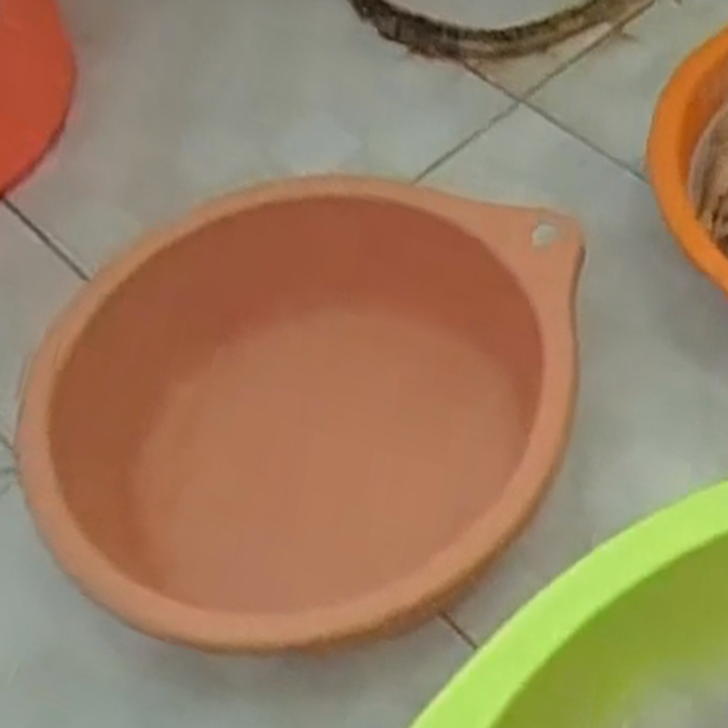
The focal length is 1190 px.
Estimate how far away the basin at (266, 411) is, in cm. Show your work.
Edge pixels: (18, 411), (575, 411)
Actual size ≈ 29.1 cm
Apparent size = 575 − 18 = 557 px
Distance from the camera = focal length × actual size ÷ apparent size = 1190 × 29.1 ÷ 557 = 62.2 cm
